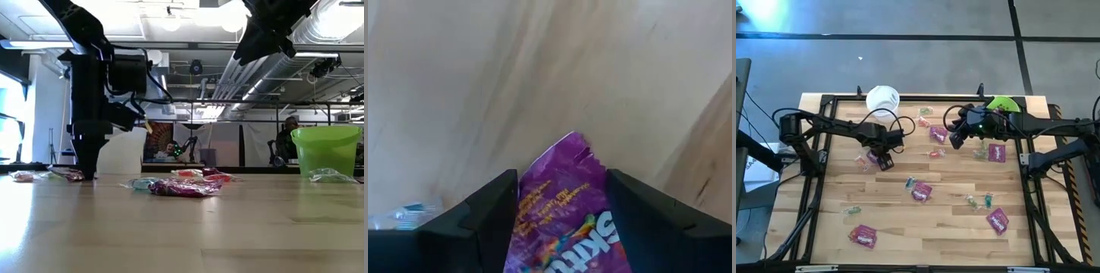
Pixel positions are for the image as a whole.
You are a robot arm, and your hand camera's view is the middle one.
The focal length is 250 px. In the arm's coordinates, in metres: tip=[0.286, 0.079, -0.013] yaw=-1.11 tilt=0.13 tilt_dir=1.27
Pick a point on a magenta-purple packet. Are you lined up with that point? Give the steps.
Magenta-purple packet: pixel (560, 212)
Where the gripper would land: (565, 181)
Gap right in the image ≈ -0.003 m
Gap up in the image ≈ -0.012 m
Image right, in the arm's axes = (cos(yaw), sin(yaw)) = (cos(-1.11), sin(-1.11)) = (0.445, -0.896)
Image up, in the arm's axes = (-sin(yaw), cos(yaw)) = (0.896, 0.445)
Move = gap right * image right + gap up * image up = -0.003 * (0.445, -0.896) + (-0.012) * (0.896, 0.445) = (-0.012, -0.003) m
New position = tip + move = (0.286, 0.079) + (-0.012, -0.003) = (0.274, 0.076) m
Length of the move = sqrt((-0.012)^2 + (-0.003)^2) = 0.012 m
Lined up (within 0.02 m)? 0.012 < 0.02, so yes
